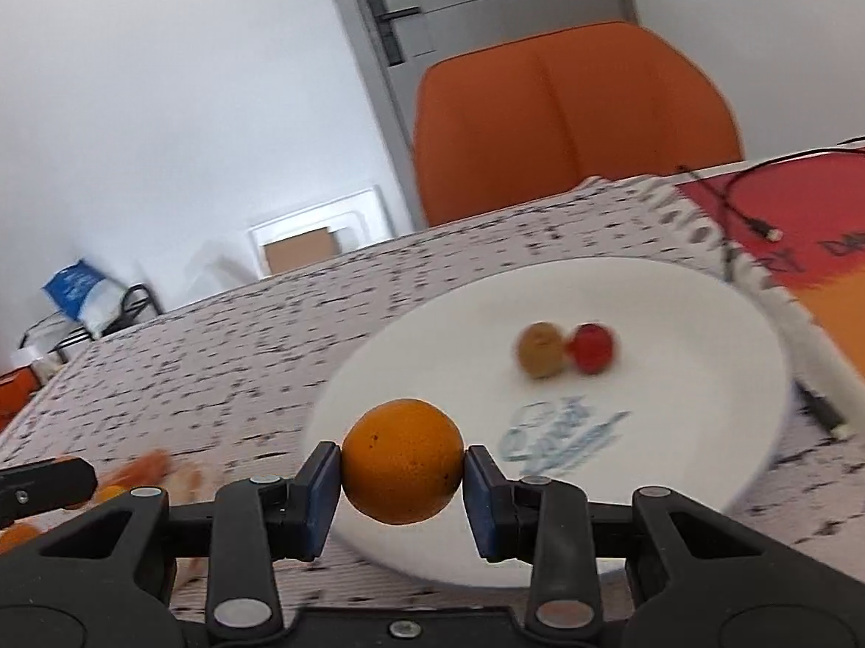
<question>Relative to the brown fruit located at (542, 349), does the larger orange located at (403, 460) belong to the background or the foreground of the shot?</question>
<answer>the foreground</answer>
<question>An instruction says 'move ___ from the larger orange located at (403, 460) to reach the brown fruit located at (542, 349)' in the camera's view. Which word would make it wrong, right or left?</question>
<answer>left</answer>
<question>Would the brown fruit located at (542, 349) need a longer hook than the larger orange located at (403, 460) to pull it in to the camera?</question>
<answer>yes</answer>
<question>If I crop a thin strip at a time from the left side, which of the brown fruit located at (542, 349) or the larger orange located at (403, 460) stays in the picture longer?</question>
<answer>the brown fruit</answer>
